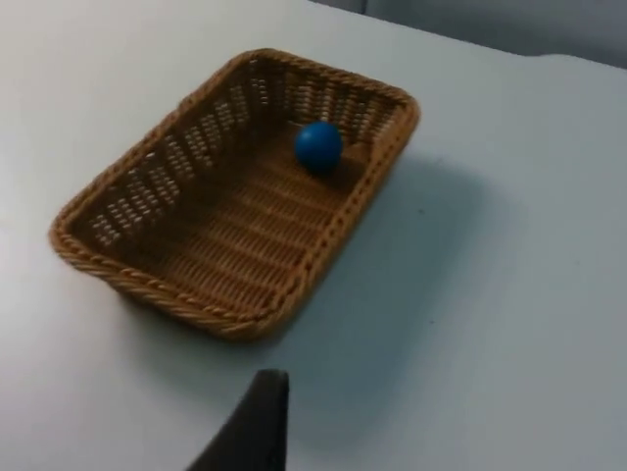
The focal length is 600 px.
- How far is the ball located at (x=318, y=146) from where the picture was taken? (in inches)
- About 21.3 inches.
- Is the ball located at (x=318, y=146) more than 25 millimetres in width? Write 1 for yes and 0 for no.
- 1
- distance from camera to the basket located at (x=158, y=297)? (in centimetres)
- That's 40.0 centimetres.
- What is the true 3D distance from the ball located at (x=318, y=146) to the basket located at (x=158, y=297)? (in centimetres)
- I'd say 21.9 centimetres.
